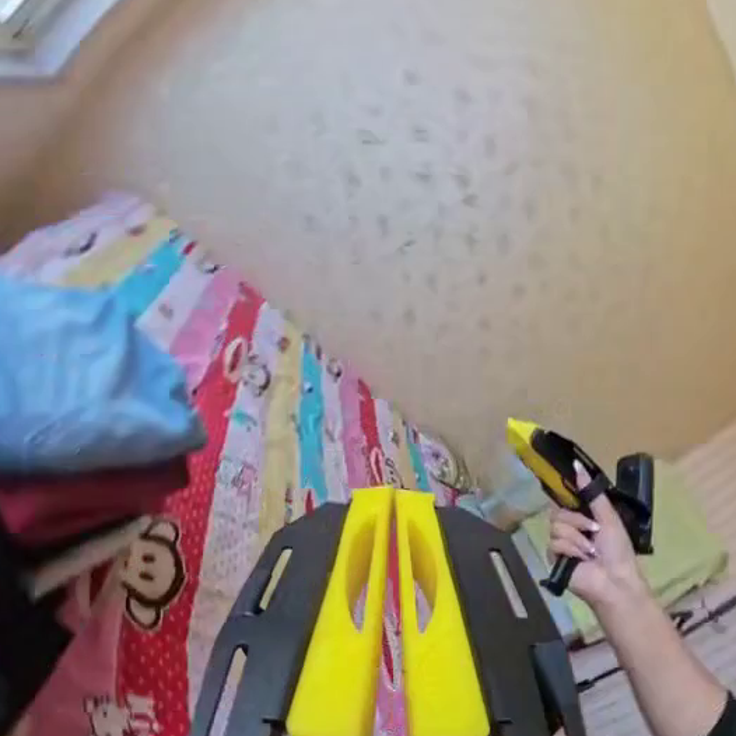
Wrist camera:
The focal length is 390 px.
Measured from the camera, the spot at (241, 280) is 136 centimeters away.
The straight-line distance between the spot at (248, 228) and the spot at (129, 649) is 124 centimeters.
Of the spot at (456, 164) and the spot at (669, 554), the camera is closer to the spot at (456, 164).
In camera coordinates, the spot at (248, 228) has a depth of 130 centimeters.
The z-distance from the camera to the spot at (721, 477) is 200 centimeters.
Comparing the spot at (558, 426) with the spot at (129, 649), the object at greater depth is the spot at (558, 426).
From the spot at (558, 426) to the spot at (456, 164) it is 133 centimeters.
